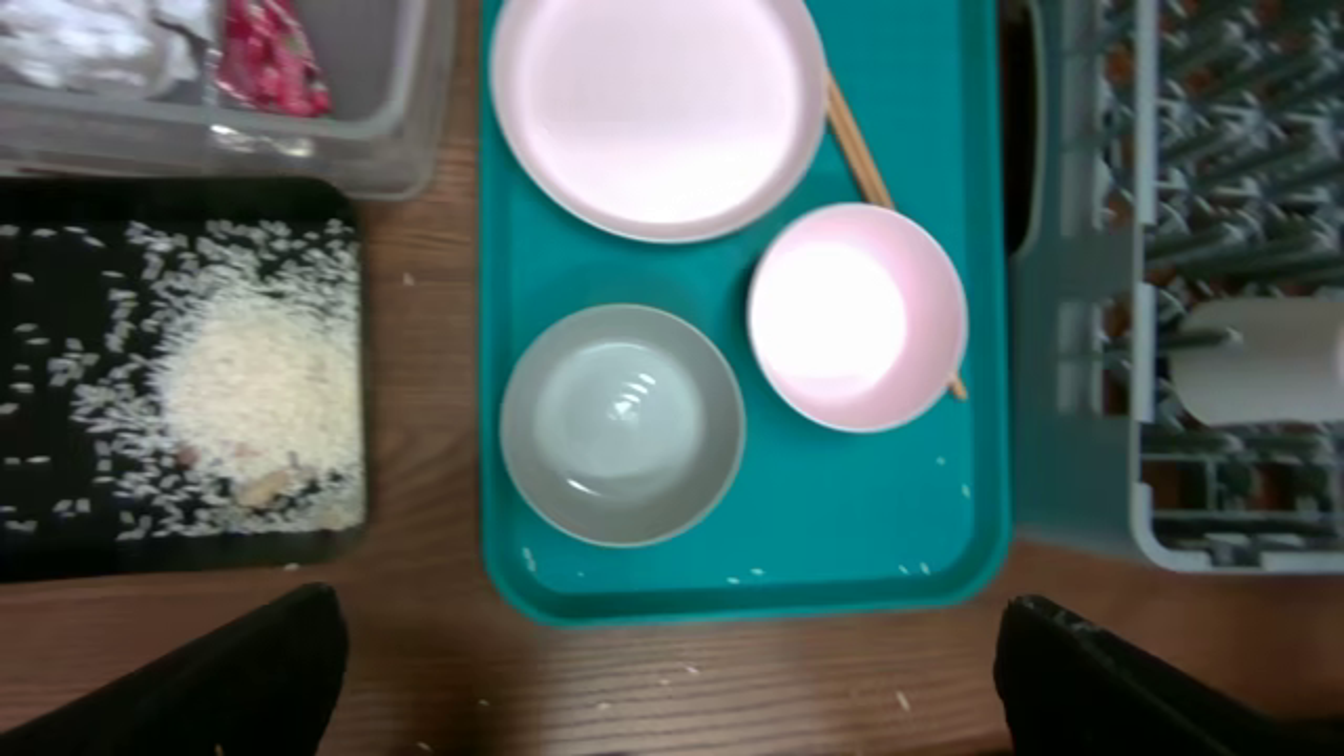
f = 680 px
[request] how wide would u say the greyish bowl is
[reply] Width-wise, the greyish bowl comes in at 12.8 cm.
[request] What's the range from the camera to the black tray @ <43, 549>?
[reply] Along the camera's viewing axis, the black tray @ <43, 549> is 34.2 cm out.
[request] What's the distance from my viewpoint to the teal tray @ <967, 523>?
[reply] From the viewpoint of this photo, the teal tray @ <967, 523> is 41.1 cm away.
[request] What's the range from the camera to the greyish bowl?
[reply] The camera sees the greyish bowl at a depth of 37.8 cm.
